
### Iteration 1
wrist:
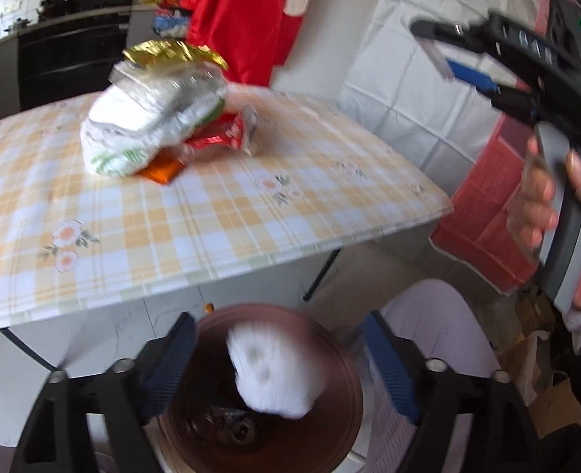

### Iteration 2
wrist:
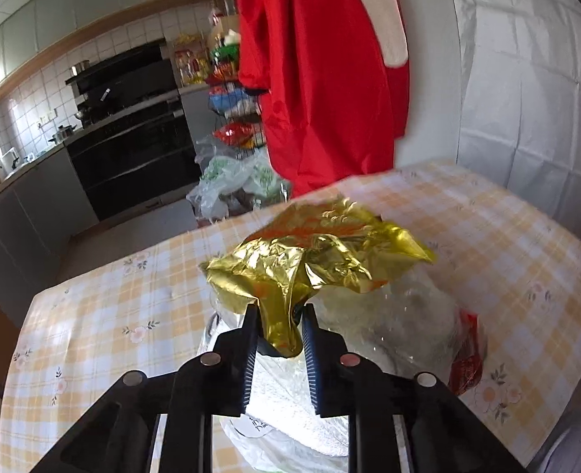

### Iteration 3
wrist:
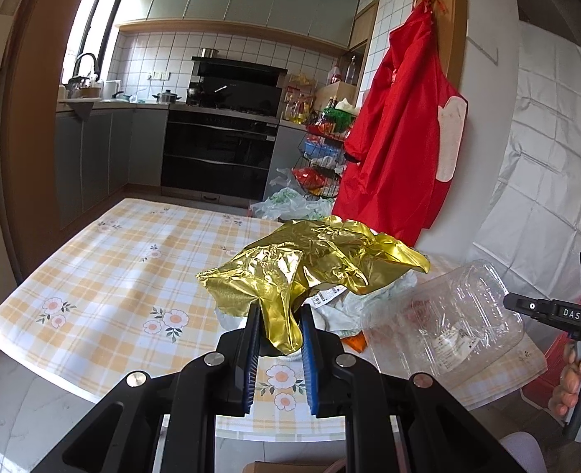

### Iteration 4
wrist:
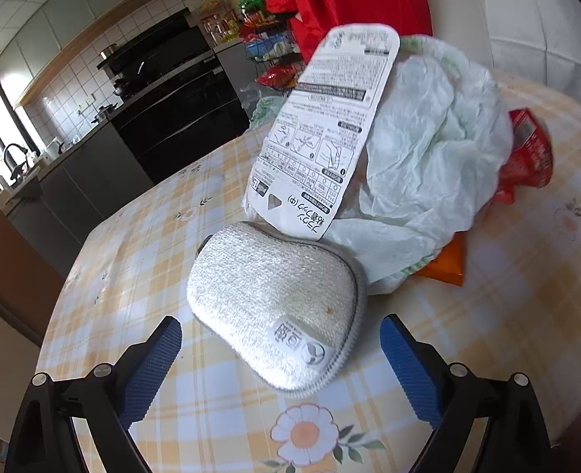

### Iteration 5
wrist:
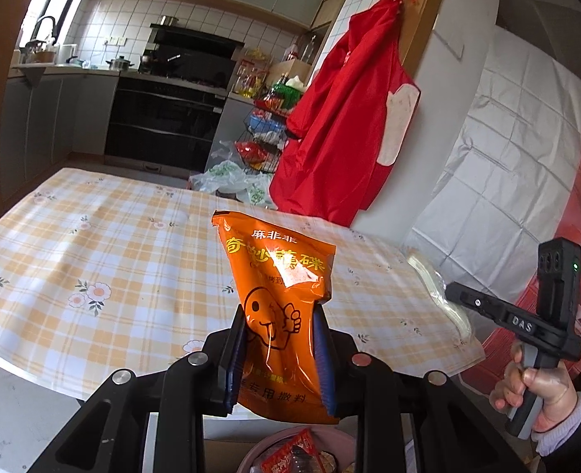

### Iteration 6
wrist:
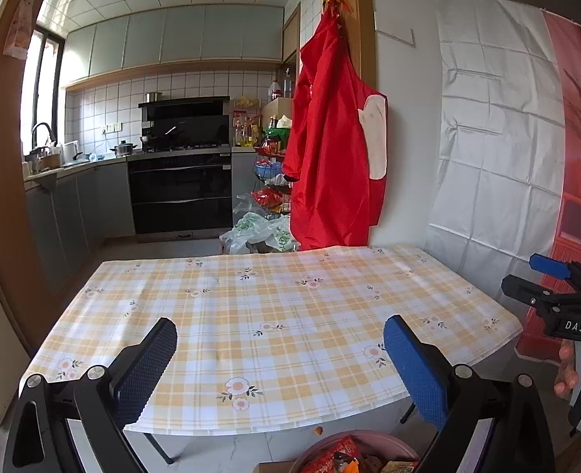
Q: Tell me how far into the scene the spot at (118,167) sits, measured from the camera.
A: 1.757 meters.
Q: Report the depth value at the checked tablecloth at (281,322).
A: 0.539 meters.
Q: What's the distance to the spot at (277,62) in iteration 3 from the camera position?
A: 2.131 meters.
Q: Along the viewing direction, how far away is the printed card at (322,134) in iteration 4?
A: 0.161 meters.
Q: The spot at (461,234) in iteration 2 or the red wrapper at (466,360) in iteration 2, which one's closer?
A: The red wrapper at (466,360) in iteration 2.
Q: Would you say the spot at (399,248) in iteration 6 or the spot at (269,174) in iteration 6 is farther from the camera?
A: The spot at (269,174) in iteration 6.
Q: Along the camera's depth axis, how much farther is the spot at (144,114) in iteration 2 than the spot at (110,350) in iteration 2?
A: 1.118 meters.
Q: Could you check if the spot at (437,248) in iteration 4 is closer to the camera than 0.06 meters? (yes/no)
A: No.
